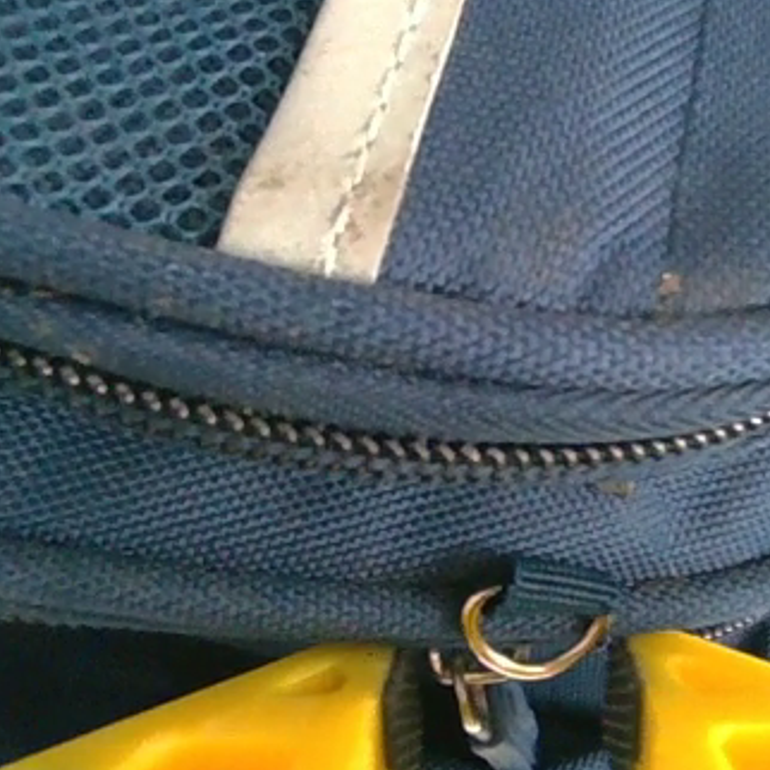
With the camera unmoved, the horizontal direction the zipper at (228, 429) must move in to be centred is right.
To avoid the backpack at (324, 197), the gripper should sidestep right.
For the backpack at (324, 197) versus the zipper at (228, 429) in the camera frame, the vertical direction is up.
